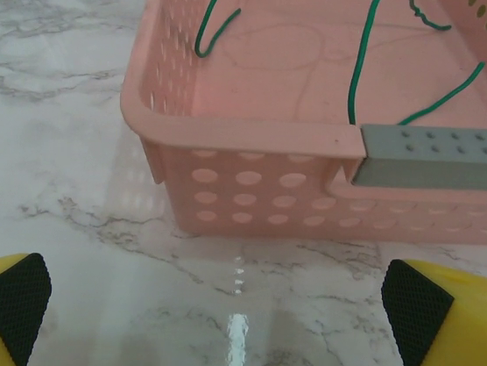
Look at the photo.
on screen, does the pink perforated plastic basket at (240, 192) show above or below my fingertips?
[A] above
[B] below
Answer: [A] above
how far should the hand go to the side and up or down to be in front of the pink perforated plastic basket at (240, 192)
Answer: 0.8 cm right, 0.8 cm up
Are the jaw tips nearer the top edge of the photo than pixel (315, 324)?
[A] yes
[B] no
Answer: [A] yes
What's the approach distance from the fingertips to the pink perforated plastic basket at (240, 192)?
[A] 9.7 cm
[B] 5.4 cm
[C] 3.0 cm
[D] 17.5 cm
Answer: [C] 3.0 cm
